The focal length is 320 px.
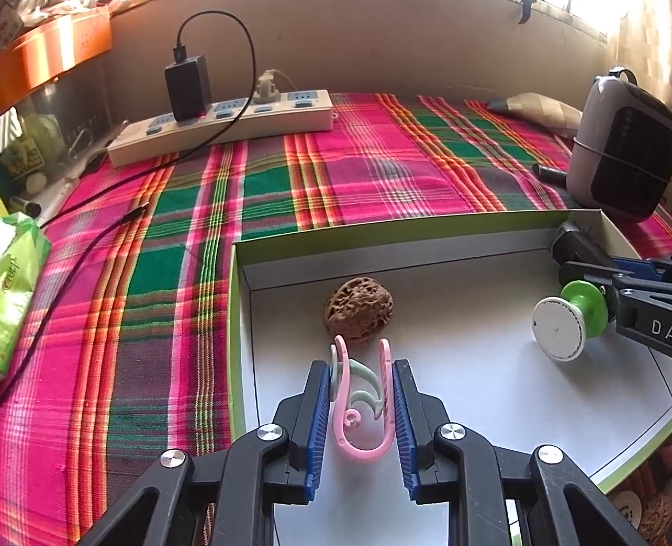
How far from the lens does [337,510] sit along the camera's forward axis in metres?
0.10

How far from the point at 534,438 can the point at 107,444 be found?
199mm

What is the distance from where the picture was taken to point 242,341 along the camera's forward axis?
5.08 inches

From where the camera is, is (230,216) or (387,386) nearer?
(387,386)

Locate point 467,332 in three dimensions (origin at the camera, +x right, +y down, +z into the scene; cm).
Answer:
(6.5, 3.0, 14.9)

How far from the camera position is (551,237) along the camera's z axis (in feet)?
0.59

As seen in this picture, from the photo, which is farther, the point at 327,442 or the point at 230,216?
the point at 230,216

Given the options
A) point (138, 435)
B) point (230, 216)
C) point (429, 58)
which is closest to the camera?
point (138, 435)

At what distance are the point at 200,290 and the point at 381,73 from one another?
0.45 meters

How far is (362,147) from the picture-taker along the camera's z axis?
282mm

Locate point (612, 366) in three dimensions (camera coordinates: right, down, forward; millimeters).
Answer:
(158, 52, 128)

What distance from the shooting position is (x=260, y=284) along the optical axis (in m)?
0.16

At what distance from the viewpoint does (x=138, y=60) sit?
13.83 inches

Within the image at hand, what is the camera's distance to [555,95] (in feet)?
1.49

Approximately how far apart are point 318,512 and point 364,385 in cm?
5.5

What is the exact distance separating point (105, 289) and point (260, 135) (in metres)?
0.21

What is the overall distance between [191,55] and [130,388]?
47.6 centimetres

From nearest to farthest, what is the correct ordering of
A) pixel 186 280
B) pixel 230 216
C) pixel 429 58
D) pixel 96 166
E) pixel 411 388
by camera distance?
1. pixel 411 388
2. pixel 186 280
3. pixel 230 216
4. pixel 96 166
5. pixel 429 58

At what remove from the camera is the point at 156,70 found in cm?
37.3

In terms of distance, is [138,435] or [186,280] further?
[186,280]

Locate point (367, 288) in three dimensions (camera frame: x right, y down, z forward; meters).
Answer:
(0.013, 0.007, 0.135)

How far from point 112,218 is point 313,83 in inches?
14.34

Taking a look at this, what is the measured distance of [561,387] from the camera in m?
0.12
